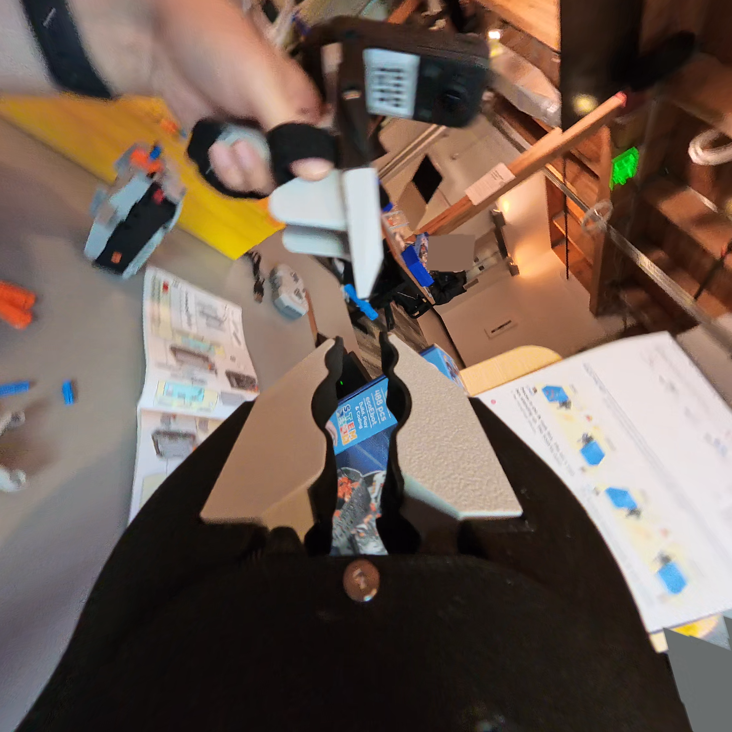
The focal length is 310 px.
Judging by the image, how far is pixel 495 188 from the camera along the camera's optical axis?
125.23 inches

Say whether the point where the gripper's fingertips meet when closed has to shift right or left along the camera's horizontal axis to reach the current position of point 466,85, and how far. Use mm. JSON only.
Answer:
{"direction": "right", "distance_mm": 66}

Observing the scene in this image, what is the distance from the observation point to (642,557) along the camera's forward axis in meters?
0.33

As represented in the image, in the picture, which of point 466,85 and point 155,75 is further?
point 466,85

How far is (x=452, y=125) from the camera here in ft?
0.69

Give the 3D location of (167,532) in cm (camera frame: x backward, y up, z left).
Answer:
(-6.1, -3.3, 3.9)

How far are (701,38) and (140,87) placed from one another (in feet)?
14.61

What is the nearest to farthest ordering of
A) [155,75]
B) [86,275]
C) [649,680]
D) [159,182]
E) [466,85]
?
[649,680] < [155,75] < [466,85] < [159,182] < [86,275]

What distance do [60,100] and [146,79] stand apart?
230 mm

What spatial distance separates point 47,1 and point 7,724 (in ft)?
1.16

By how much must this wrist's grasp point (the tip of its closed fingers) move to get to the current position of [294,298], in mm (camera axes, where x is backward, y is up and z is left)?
(-382, 104, 124)

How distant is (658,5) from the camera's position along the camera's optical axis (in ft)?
7.34

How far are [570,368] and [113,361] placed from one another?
0.51 m

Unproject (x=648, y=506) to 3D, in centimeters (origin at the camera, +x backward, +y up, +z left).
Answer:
(-34.0, -15.6, -31.2)

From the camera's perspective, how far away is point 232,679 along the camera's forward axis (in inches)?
1.59

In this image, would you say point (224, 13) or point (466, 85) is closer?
point (224, 13)

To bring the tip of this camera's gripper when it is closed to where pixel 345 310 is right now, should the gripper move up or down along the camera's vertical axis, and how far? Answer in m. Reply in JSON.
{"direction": "up", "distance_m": 0.135}

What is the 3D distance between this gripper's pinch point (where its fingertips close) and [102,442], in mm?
232

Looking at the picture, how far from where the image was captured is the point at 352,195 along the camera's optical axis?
0.520 feet

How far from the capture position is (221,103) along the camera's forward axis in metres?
0.17

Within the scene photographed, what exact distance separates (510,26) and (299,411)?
21.484 ft

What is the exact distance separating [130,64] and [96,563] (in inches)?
11.90

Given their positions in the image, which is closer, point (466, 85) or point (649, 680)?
point (649, 680)

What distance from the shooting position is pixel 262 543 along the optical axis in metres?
0.06

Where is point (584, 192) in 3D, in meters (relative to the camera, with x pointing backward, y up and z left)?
(-4.619, 2.606, -3.289)

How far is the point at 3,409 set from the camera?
203 millimetres

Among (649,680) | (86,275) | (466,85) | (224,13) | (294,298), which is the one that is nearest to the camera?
(649,680)
